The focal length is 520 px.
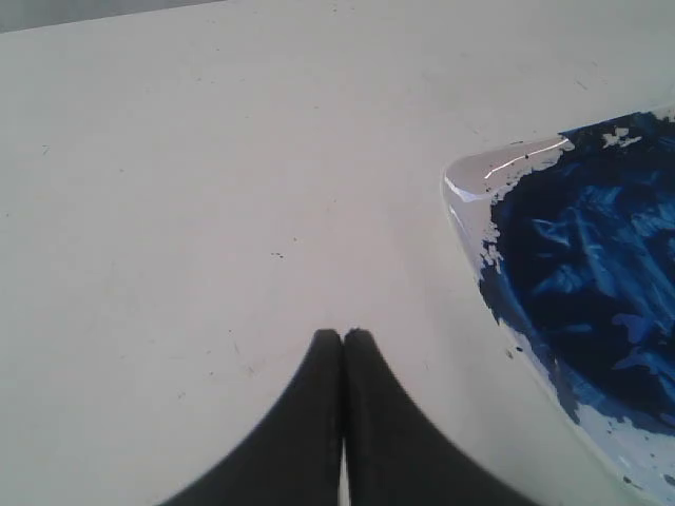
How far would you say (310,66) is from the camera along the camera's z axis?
499mm

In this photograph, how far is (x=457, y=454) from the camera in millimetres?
72

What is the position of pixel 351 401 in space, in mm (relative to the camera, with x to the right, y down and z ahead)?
(3, 29, 89)

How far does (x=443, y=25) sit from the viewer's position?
533 millimetres

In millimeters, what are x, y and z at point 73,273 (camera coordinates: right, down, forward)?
(-166, 28, 331)

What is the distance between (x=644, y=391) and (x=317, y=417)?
0.209 meters

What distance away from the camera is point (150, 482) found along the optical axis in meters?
0.233

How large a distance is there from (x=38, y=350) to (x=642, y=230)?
0.347 metres

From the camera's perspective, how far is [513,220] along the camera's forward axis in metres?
0.321

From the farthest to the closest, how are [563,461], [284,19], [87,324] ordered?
1. [284,19]
2. [87,324]
3. [563,461]

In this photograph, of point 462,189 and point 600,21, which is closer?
point 462,189

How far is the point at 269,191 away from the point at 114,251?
0.359ft

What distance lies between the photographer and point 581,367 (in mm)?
242

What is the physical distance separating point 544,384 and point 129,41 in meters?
0.555

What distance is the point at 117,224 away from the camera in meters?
0.361

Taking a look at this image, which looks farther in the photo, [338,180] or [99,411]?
[338,180]

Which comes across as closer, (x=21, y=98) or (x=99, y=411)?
(x=99, y=411)

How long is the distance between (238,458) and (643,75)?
0.466 metres

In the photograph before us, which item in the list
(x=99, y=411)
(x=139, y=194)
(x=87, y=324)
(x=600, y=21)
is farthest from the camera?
(x=600, y=21)

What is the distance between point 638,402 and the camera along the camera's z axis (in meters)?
0.228

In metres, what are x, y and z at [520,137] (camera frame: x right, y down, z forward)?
(0.135, -0.067, 0.382)

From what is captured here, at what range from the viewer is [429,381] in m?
0.251

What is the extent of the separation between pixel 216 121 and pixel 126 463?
0.936ft
